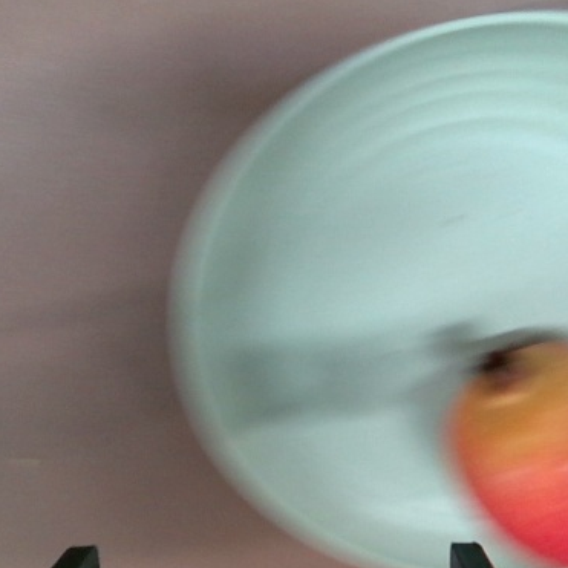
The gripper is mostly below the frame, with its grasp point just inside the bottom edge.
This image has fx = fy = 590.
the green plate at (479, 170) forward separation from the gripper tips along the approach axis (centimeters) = 5.2
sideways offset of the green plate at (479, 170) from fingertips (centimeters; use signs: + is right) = 6.8
